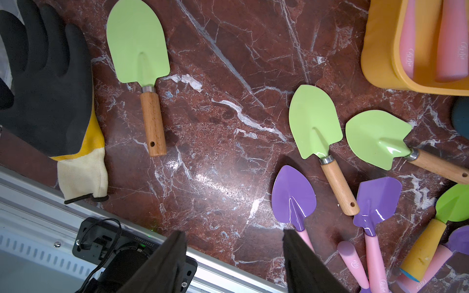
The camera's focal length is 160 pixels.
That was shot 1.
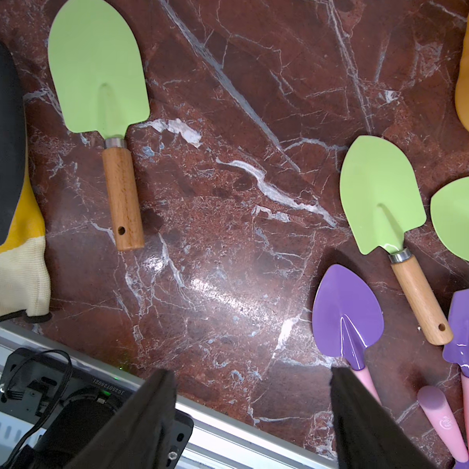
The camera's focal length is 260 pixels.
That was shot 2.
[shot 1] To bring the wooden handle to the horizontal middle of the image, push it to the right.
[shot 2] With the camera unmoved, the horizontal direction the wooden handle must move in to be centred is right.
